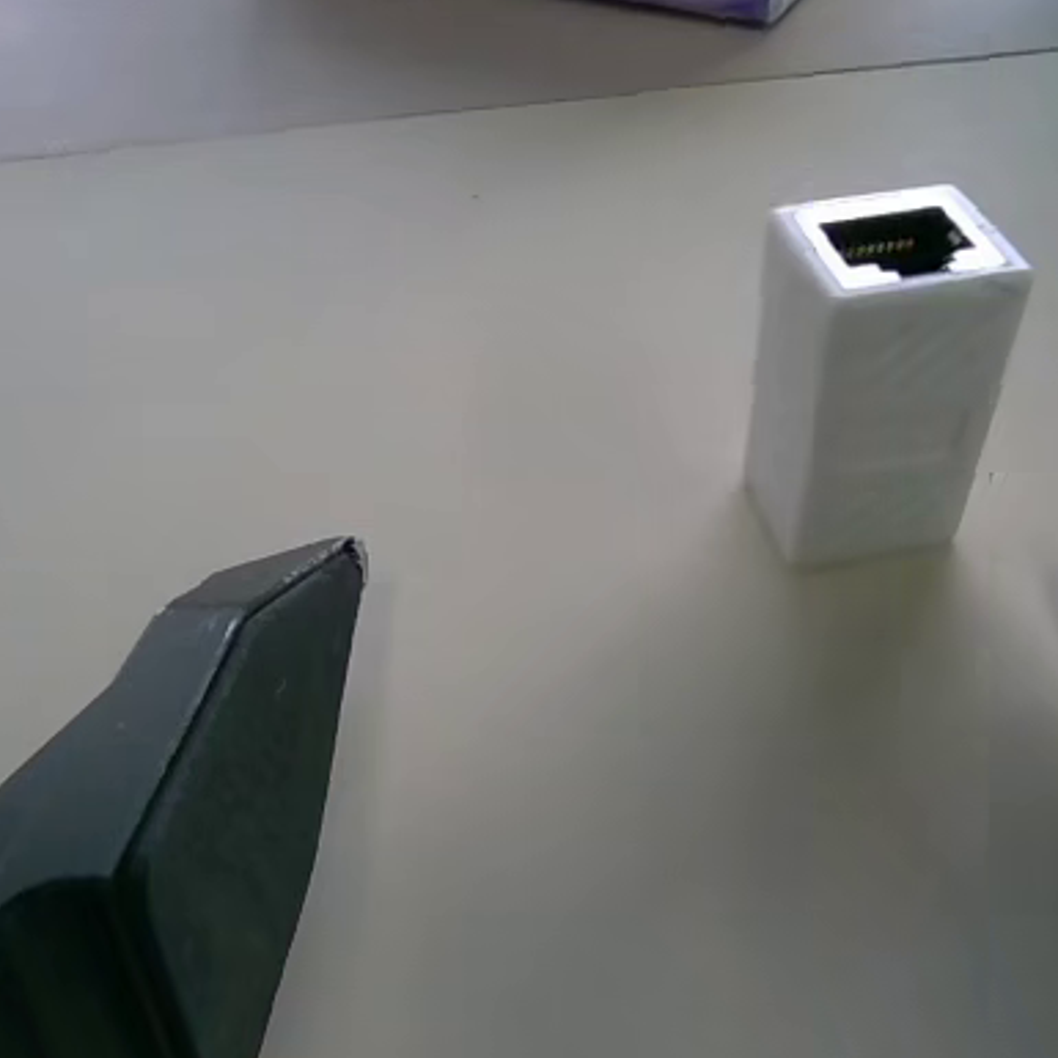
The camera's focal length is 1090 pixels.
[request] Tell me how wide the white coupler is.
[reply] About 2.5 cm.
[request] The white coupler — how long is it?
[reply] About 3.9 cm.
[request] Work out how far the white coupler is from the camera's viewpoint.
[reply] About 10.2 cm.
